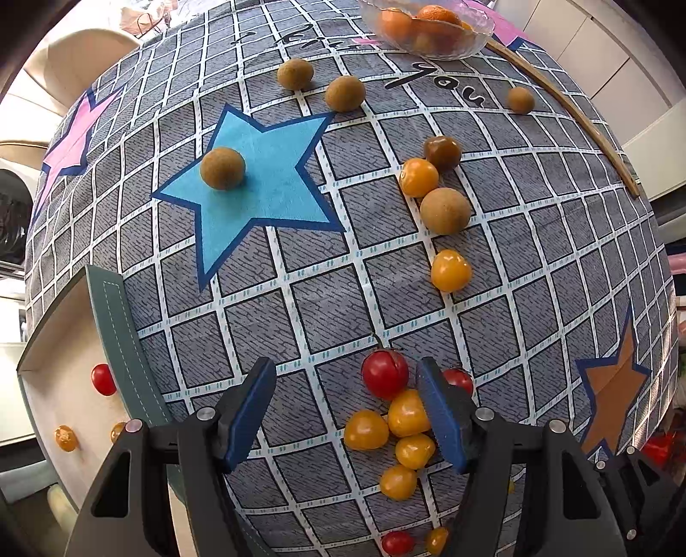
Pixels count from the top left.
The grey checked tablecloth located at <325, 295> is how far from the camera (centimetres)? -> approx. 13.4 cm
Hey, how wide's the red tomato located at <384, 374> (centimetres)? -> approx. 2.3 cm
